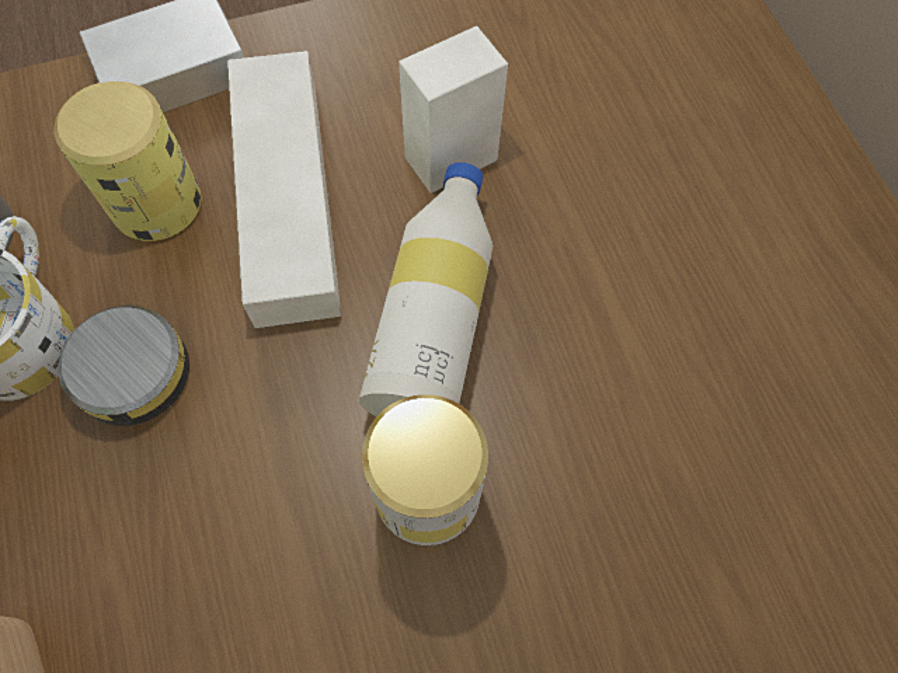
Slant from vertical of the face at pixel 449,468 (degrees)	90
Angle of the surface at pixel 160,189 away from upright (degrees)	0
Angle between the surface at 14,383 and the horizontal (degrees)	88
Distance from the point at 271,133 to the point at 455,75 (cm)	16.3
